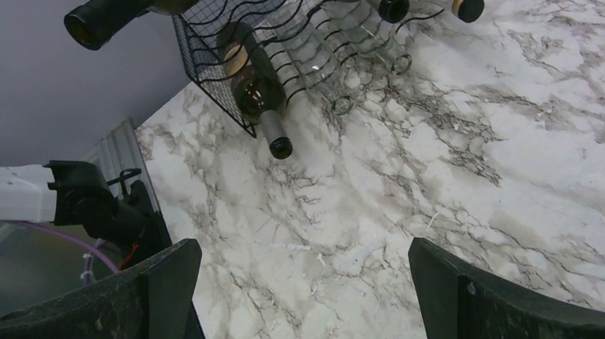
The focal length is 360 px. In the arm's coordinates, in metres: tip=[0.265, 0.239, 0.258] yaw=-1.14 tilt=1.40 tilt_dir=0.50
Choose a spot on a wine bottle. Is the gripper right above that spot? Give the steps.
Wine bottle: pixel (256, 88)
Going straight down, the gripper lands at: (411, 333)
Error right in the image ≈ -0.155 m
Error up in the image ≈ 0.319 m
Image right, in the arm's axes = (cos(yaw), sin(yaw)) = (cos(-1.14), sin(-1.14)) = (0.418, -0.909)
Image up, in the arm's axes = (-sin(yaw), cos(yaw)) = (0.909, 0.418)
Move = error right × image right + error up × image up = -0.155 × (0.418, -0.909) + 0.319 × (0.909, 0.418) = (0.225, 0.274) m
New position = tip + move = (0.265, 0.239) + (0.225, 0.274) = (0.490, 0.513) m
Length of the move = √(0.225² + 0.274²) = 0.355 m
Lined up (within 0.02 m)? 0.355 ≥ 0.02, so no
